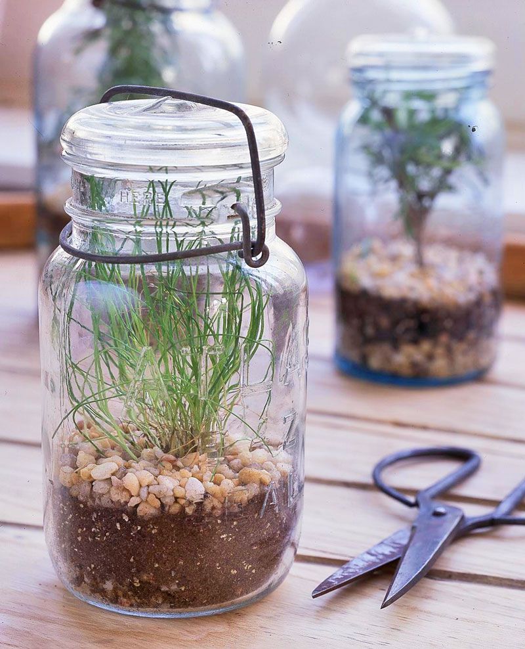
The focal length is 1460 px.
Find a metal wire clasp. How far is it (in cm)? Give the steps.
Pixel: (244, 247)
Endpoints: (177, 259), (220, 99)
Apparent size = √((220 - 177)² + (259 - 99)²) = 166 px
Actual size ≈ 5.9 cm
Depth = focal length × actual size / apparent size = 1460 × 5.9 / 166 = 51.9 cm
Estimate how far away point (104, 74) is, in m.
0.839
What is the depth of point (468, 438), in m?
0.727
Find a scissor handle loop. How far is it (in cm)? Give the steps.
Pixel: (440, 484)
Endpoints: (375, 481), (480, 460)
Apparent size = √((480 - 375)² + (481 - 460)²) = 107 px
Actual size ≈ 4.9 cm
Depth = focal length × actual size / apparent size = 1460 × 4.9 / 107 = 66.9 cm
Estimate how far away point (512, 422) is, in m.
0.748
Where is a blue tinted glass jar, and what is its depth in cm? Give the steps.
Pixel: (418, 212)
Endpoints: (415, 383), (420, 39)
Apparent size = √((420 - 415)² + (383 - 39)²) = 344 px
Actual size ≈ 19.2 cm
Depth = focal length × actual size / apparent size = 1460 × 19.2 / 344 = 81.5 cm
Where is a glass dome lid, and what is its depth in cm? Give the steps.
Pixel: (168, 134)
Endpoints: (62, 134), (287, 136)
Apparent size = √((287 - 62)² + (136 - 134)²) = 225 px
Actual size ≈ 8.0 cm
Depth = focal length × actual size / apparent size = 1460 × 8.0 / 225 = 51.9 cm
